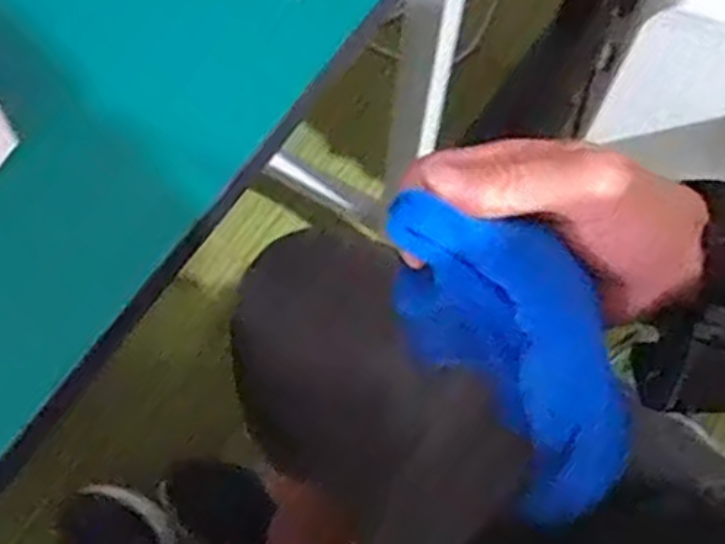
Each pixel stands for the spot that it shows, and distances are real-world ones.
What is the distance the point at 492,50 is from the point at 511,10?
0.200 feet

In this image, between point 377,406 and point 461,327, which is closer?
point 461,327

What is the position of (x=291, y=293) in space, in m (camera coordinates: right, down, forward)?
(-0.047, 0.014, 0.542)

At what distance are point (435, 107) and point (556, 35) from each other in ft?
1.90

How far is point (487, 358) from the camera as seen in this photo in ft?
1.12

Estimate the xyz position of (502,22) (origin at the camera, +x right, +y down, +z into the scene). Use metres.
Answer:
(0.206, -0.367, 1.234)

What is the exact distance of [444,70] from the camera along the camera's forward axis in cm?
72.6

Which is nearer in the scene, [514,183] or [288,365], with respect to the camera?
[514,183]

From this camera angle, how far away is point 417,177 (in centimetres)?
33.4

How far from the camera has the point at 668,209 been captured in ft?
1.15

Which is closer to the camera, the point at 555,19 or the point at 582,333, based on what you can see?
the point at 582,333

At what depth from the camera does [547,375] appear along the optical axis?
1.162ft

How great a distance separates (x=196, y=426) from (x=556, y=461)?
745 mm

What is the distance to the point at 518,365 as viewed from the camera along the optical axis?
1.135 feet

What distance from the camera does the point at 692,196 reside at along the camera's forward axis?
36.4cm

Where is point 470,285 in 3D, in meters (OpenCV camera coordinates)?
(0.043, 0.005, 0.331)

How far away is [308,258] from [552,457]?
0.788 feet

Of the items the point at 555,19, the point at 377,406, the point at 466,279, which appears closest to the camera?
the point at 466,279

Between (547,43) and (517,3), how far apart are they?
0.08 m

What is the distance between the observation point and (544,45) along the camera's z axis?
125.6cm

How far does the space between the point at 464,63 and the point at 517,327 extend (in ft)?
3.25

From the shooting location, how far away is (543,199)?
0.34m

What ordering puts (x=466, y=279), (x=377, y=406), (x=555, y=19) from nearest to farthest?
1. (x=466, y=279)
2. (x=377, y=406)
3. (x=555, y=19)
